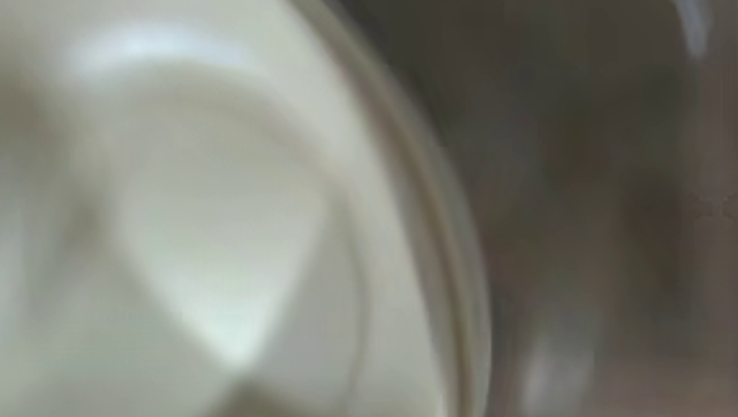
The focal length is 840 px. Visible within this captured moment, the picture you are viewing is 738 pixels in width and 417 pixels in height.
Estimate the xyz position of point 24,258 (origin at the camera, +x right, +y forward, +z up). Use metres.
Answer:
(-0.087, 0.206, -0.013)

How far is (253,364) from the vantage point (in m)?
0.21

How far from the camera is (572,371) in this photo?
181mm

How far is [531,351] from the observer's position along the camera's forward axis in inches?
7.26

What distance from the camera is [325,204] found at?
185 mm

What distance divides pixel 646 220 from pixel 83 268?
13.6cm

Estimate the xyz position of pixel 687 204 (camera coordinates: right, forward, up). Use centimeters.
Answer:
(6.3, 16.9, 0.0)

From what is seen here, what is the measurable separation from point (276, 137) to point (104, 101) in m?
0.04

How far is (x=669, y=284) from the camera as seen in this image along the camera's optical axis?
0.17m

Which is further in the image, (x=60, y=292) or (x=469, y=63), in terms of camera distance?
(x=60, y=292)

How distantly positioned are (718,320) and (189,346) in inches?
4.92

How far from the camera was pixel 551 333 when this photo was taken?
182 millimetres

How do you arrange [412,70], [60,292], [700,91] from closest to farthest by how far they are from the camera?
1. [700,91]
2. [412,70]
3. [60,292]

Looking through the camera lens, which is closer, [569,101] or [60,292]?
[569,101]

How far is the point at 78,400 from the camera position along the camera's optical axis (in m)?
0.21

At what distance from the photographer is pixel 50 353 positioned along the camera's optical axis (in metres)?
0.21

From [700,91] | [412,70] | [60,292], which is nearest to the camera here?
[700,91]

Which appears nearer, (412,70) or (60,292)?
(412,70)

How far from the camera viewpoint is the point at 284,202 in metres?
0.19

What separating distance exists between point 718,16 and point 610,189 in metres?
0.04

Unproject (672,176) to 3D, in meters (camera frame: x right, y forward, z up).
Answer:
(0.060, 0.169, 0.006)

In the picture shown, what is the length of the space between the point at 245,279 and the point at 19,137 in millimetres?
64
